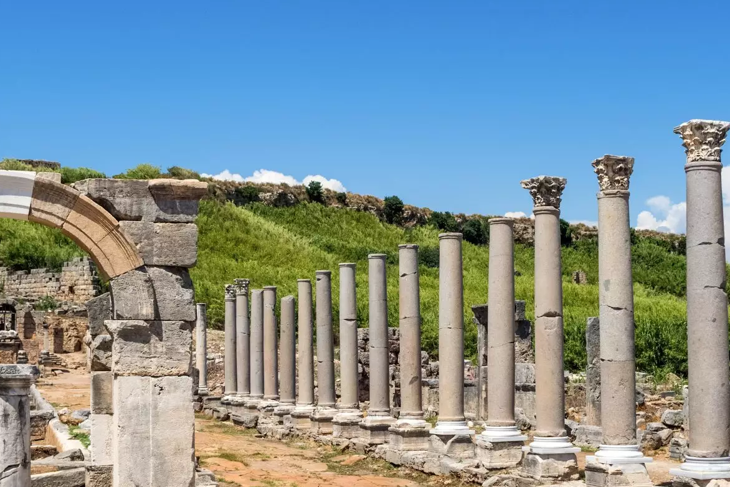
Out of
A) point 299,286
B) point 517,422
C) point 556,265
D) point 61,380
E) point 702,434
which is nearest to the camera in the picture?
point 702,434

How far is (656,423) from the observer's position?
21.2 meters

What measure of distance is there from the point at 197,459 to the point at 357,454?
380 centimetres

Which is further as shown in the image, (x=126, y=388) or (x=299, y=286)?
(x=299, y=286)

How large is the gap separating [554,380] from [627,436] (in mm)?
1998

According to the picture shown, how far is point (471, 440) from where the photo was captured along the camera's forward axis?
1770 cm

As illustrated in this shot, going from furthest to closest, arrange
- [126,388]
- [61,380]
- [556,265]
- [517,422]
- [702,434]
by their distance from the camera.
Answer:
1. [61,380]
2. [517,422]
3. [556,265]
4. [702,434]
5. [126,388]

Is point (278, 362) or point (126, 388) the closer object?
point (126, 388)

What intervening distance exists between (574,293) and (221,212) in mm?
23839

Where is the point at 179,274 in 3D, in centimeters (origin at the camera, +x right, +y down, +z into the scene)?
(-168, 28, 968)

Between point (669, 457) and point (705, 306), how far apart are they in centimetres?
752

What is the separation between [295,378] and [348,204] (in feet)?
167

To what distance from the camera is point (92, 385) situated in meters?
11.6

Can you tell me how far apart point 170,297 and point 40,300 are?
132 ft

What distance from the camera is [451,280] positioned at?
61.3ft

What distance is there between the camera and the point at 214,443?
2404 cm

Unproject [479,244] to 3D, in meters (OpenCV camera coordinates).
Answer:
(7.92, 0.13, 75.02)

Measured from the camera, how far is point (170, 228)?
31.9 feet

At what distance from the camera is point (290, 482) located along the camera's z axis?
17.2 m

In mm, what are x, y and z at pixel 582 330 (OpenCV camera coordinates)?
(8106, 3278, 40416)

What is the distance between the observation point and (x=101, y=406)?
11.7m

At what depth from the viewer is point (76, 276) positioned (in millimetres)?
48277

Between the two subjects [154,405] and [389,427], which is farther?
[389,427]
